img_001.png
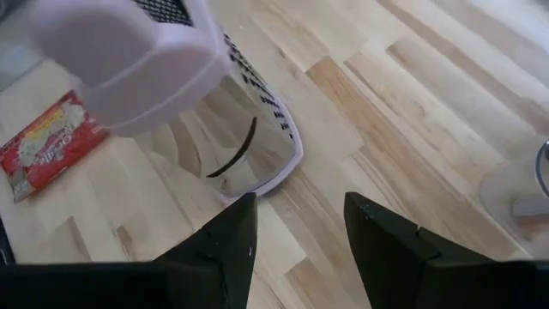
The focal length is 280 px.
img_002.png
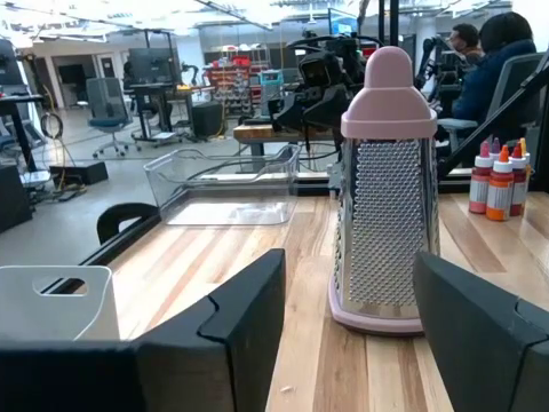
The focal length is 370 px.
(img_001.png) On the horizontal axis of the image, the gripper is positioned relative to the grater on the right.
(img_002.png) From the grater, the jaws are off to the left as seen in the photo.
